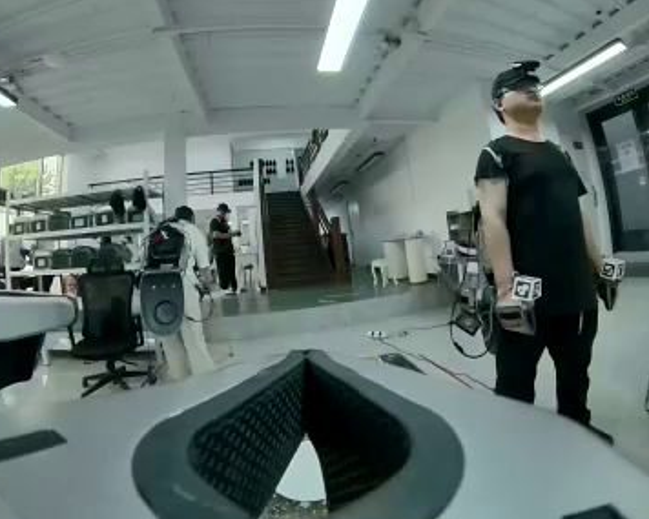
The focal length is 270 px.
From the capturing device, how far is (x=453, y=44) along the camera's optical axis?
2.117 metres

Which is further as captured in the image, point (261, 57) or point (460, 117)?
point (460, 117)

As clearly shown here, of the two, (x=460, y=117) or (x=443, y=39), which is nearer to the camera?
(x=443, y=39)

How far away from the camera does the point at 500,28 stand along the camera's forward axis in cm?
184.8

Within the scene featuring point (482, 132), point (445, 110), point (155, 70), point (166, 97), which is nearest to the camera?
point (155, 70)

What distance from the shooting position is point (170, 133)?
2892 millimetres

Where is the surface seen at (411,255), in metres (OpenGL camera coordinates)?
(1.343, 0.039, -4.213)

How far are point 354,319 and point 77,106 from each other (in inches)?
166.74

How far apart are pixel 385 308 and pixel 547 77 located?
367.3 cm

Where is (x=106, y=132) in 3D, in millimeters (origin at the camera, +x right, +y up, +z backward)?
(-2826, 1570, -2700)

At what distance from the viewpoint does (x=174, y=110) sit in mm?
2765

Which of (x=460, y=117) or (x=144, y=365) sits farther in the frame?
(x=460, y=117)

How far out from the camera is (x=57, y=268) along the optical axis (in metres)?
2.301

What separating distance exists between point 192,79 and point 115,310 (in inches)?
89.16

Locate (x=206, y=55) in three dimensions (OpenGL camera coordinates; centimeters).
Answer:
(-107.2, 184.3, -195.8)

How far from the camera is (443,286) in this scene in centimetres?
367.3

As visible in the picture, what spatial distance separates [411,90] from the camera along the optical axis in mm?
2988

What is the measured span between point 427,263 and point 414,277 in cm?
31.3

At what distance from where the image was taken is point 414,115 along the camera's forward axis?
11.726 ft

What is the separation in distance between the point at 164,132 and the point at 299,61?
1.914 meters

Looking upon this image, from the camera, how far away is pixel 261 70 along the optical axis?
7.668 feet

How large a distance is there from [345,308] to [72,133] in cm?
427.1

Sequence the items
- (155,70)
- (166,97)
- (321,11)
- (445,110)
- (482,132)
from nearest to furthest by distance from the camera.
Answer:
(321,11), (155,70), (166,97), (482,132), (445,110)
